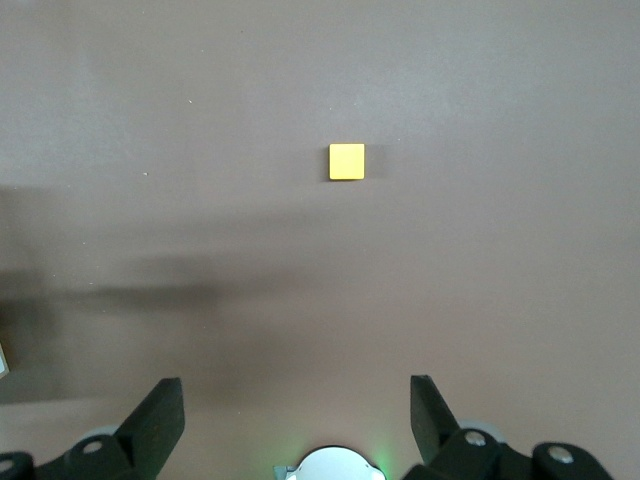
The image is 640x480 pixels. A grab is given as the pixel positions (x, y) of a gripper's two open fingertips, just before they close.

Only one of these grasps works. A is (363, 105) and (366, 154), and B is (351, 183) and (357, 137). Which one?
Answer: B

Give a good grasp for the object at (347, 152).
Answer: [[323, 161], [369, 160]]

